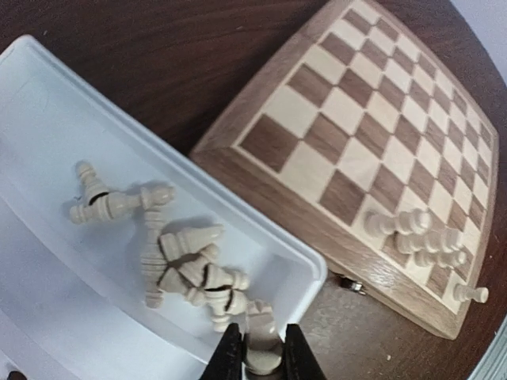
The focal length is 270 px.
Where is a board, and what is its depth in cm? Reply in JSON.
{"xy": [354, 124], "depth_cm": 18.8}
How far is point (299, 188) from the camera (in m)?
0.17
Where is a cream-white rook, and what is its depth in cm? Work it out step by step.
Pixel: (188, 241)
Endpoints: (161, 249), (223, 231)
Span in the image = sqrt((223 - 161)^2 + (249 - 231)^2) = 65 px
True span ≈ 3.9 cm
Distance from the camera = focal length * true span / span in the image = 270 * 3.9 / 65 = 16.2 cm
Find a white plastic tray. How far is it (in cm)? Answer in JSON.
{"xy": [71, 281], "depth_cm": 13.8}
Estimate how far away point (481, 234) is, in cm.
21.7
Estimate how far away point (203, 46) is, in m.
0.19
